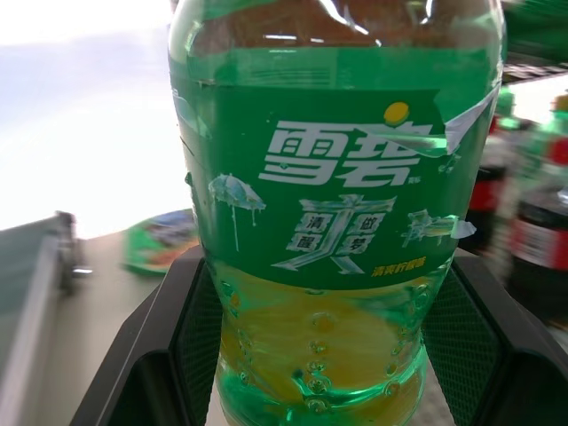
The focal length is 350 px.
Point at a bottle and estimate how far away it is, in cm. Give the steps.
Location: (322, 303)
Endpoints: (195, 213), (464, 213)
Apparent size = 464 - 195 = 269 px
Physical size ≈ 5.0 cm
Distance = focal length · physical size / apparent size = 350 · 5.0 / 269 = 6.5 cm
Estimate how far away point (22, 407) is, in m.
0.204
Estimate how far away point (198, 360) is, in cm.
6.7
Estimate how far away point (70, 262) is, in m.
0.425
